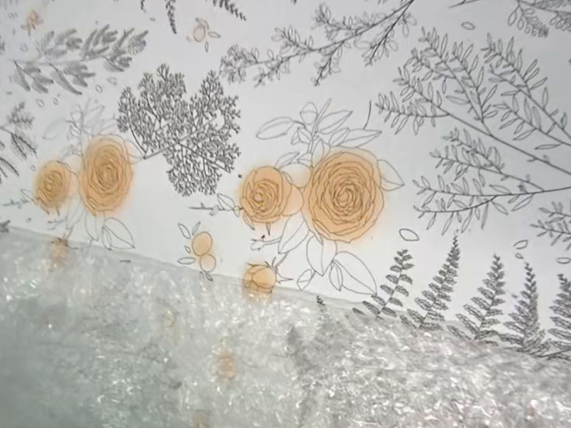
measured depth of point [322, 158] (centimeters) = 25.0
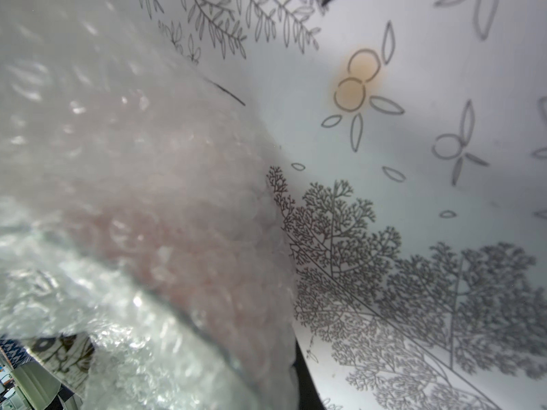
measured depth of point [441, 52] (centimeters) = 6.1
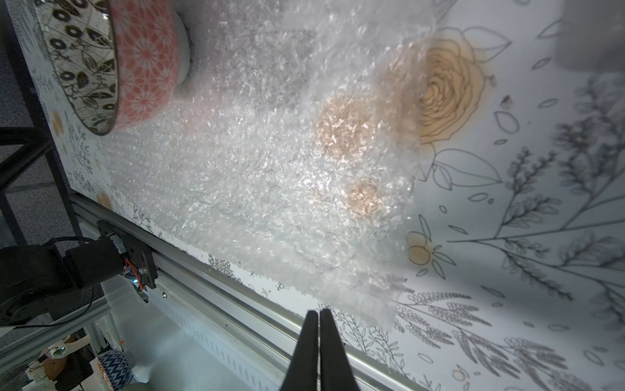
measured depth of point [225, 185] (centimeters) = 18.3
